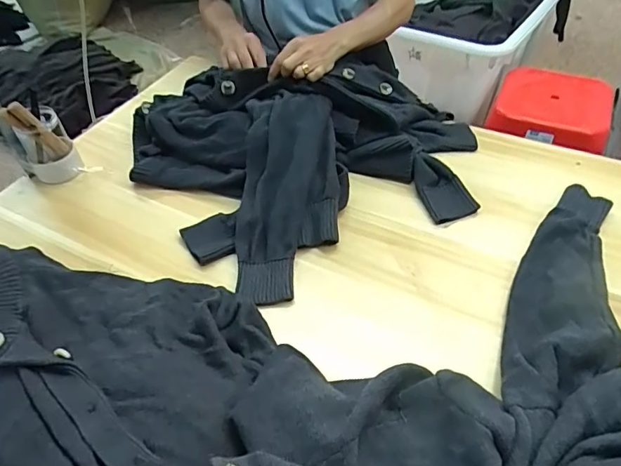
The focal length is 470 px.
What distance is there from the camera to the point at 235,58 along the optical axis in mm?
897

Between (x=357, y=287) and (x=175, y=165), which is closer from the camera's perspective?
(x=357, y=287)

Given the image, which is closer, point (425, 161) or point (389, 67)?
point (425, 161)

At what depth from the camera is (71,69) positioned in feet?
6.992

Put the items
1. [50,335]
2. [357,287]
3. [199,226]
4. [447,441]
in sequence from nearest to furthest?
1. [447,441]
2. [50,335]
3. [357,287]
4. [199,226]

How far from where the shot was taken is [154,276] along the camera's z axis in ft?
2.257

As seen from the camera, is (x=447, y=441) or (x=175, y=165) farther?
(x=175, y=165)

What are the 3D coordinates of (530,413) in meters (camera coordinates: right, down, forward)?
(0.230, 0.190, 0.494)

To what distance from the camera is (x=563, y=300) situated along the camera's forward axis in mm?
638

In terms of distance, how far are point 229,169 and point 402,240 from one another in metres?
0.332

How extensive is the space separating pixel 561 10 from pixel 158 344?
6.082 feet

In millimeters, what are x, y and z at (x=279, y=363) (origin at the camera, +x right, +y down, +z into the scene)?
(-35, 152, 545)

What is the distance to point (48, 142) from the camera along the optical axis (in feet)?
2.637

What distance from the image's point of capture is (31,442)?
1.512 ft

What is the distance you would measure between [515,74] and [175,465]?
62.68 inches

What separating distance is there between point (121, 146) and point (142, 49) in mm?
1781

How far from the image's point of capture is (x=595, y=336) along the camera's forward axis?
1.891 ft

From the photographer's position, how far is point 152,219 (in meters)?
0.788

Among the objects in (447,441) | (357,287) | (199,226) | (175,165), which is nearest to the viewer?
(447,441)

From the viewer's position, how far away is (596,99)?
4.637 feet

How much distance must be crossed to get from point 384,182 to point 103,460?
59.7cm

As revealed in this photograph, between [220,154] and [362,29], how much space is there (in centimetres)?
40.6

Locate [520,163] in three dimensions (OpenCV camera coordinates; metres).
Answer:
(0.380, -0.125, 0.852)
